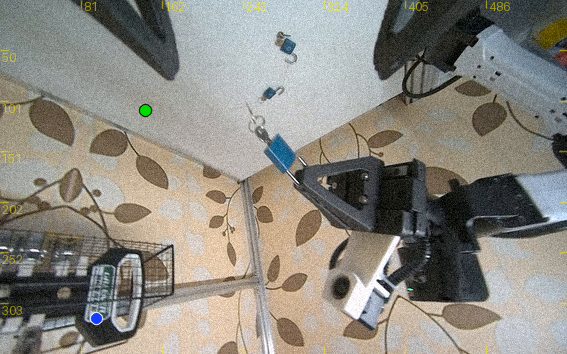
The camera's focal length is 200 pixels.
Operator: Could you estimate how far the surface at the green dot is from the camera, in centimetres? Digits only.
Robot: 51.2
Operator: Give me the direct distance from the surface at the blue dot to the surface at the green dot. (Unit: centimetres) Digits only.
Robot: 43.0
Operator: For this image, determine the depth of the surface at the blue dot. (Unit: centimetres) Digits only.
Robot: 27.9
